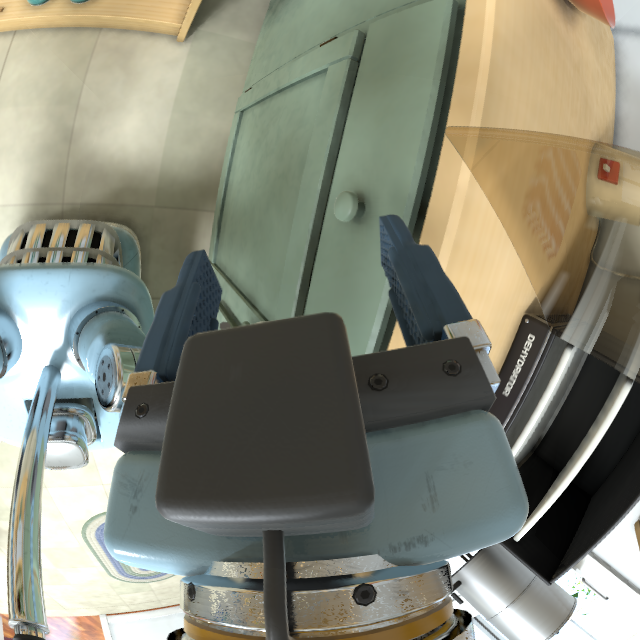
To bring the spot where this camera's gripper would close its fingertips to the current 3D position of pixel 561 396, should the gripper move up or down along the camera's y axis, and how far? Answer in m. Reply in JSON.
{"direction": "down", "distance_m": 0.193}

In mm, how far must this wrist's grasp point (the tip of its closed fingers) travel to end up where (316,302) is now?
252

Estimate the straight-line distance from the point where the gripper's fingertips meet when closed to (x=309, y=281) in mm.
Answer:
301

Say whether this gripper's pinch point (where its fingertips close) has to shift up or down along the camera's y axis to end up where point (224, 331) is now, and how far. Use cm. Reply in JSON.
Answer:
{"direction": "down", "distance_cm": 3.5}

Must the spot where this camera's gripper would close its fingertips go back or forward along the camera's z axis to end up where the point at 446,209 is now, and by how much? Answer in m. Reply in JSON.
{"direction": "forward", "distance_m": 0.074}

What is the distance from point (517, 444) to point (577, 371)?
29.7 cm

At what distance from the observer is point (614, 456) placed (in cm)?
42.6

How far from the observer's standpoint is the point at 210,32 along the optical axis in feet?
2.196

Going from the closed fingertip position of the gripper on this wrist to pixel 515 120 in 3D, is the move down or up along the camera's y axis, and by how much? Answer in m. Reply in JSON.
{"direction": "up", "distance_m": 0.155}

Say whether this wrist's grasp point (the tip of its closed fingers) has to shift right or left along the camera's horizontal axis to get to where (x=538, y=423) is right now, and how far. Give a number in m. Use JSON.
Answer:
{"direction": "right", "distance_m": 0.403}

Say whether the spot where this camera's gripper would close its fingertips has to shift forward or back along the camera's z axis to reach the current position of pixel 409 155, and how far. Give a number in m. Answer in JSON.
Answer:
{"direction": "forward", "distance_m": 0.112}

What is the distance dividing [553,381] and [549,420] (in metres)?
0.328

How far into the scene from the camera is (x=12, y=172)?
545mm

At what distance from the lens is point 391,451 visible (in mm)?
57

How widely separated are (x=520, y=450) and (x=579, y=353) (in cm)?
21.1

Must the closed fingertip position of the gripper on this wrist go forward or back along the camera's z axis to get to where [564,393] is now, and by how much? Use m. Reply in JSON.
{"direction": "forward", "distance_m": 0.384}

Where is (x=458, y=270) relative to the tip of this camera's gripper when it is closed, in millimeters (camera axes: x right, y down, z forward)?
(130, -9, 96)

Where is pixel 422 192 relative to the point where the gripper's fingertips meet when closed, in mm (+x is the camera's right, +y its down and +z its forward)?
(109, -88, 119)

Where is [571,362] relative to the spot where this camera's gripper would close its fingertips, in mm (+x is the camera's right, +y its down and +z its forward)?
(439, 105, 264)

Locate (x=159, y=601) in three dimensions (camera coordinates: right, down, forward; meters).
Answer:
(-1.410, 2.473, 1.753)
